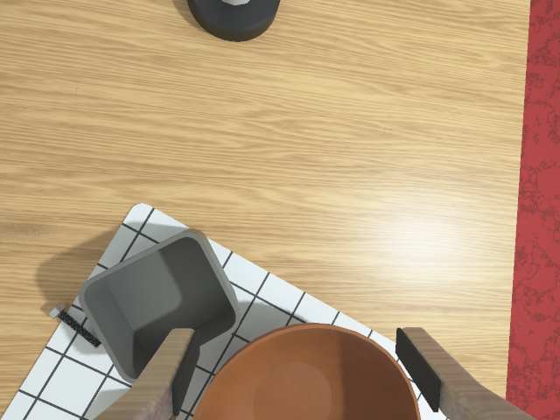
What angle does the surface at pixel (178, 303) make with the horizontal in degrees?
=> about 0°
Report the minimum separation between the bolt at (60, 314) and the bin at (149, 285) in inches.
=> about 0.9 inches
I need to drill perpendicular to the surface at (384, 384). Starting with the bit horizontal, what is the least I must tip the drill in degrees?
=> about 31°
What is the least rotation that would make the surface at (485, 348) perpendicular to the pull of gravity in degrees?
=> about 0°
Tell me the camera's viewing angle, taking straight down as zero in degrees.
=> about 10°
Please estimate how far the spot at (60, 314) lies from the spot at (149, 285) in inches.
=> about 3.0 inches
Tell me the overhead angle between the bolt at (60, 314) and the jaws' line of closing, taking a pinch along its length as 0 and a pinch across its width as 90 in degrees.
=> about 43°
